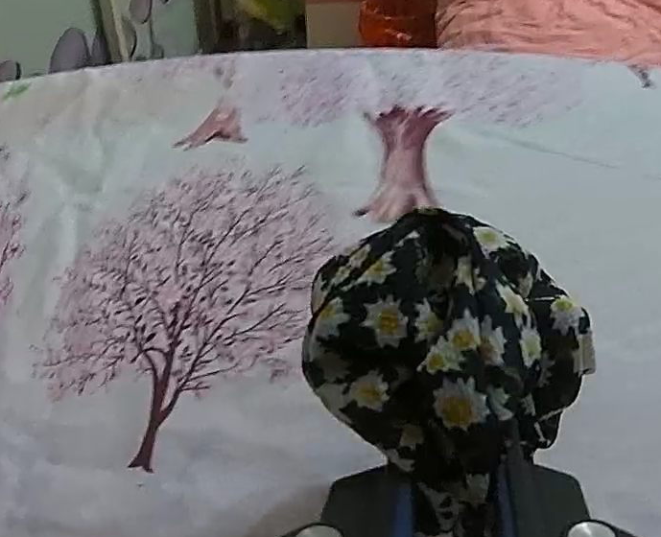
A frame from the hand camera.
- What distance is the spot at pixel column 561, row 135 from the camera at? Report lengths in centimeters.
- 28 cm.
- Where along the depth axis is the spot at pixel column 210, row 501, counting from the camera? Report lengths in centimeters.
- 16 cm.
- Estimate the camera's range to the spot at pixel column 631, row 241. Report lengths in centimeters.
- 22 cm.
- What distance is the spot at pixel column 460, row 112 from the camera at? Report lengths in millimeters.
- 303 mm.
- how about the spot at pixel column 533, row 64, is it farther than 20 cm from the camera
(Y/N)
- Y.
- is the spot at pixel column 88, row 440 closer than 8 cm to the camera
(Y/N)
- N.
